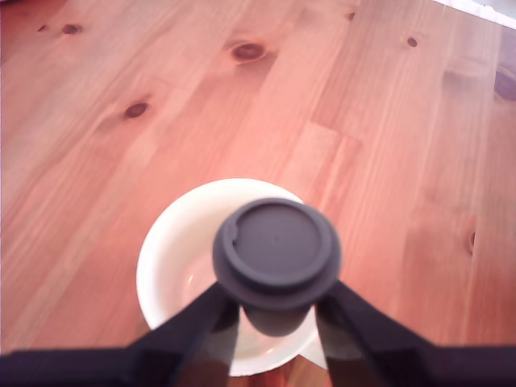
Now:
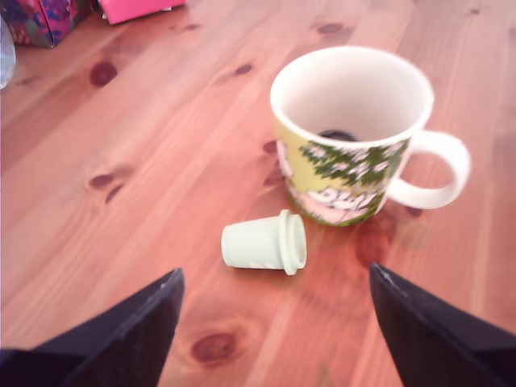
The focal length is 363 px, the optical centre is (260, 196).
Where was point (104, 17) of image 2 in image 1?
out of view
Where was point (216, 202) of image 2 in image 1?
[88, 329]
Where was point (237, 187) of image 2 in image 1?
[116, 304]
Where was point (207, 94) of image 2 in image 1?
[85, 149]
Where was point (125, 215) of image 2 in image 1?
out of view
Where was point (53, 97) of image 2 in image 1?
out of view
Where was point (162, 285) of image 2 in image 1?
on the gripper
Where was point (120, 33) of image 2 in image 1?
out of view
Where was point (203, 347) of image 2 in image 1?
out of view
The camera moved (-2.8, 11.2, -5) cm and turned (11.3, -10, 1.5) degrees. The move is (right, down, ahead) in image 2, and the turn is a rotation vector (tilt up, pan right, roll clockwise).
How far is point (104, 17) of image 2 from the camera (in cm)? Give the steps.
In image 1: out of view, so can't triangulate
Depth by eye ~ 41.4 cm
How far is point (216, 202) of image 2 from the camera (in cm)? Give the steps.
In image 1: (88, 329)
Lens distortion: small
Corrected for the turn = (88, 329) rotated by (-11.3, 10, -1.5) degrees = (153, 409)
Parallax in y = 409 - 202 = 207 px
Pixels from centre = 409 - 196 = 213 px
Depth = (focal length * move down - pixels from centre * move ahead) / parallax = (363 * 11.2 - 213 * (-5)) / 207 = (4065.6 - (-1065)) / 207 = 5130.6 / 207 = 24.8 cm
